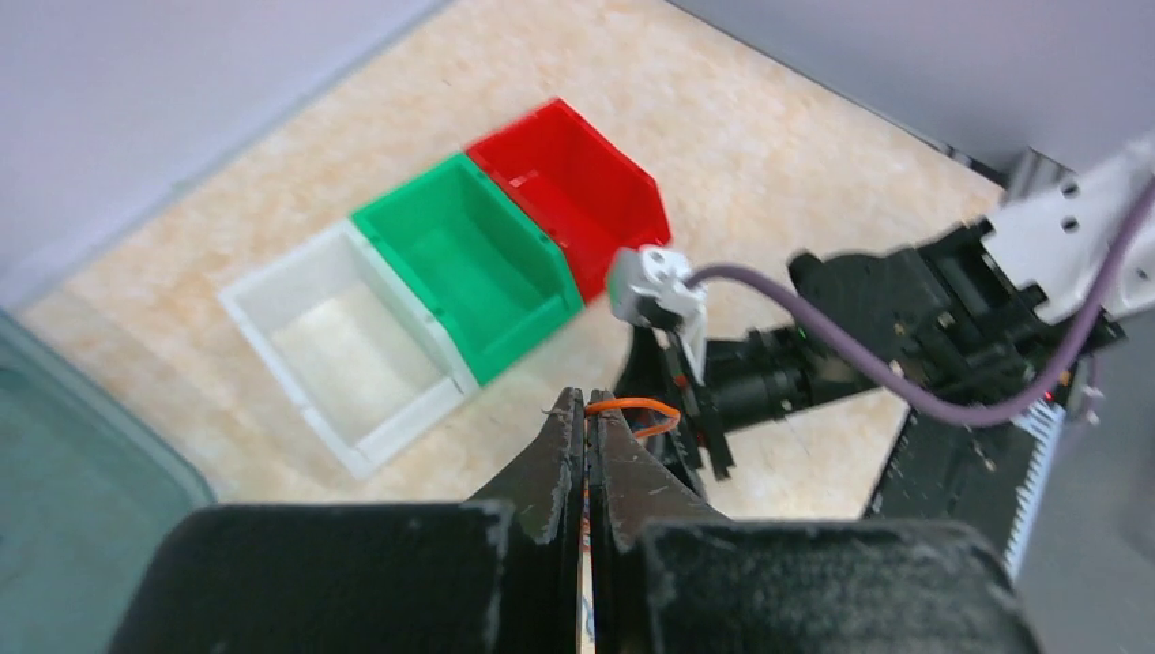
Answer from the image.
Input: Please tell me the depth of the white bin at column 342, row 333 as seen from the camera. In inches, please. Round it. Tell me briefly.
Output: I'd estimate 21 inches.
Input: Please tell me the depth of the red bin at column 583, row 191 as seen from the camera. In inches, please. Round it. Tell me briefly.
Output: I'd estimate 24 inches.
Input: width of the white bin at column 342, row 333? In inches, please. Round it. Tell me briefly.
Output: roughly 5 inches
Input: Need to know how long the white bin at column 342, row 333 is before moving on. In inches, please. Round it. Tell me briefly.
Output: close to 7 inches
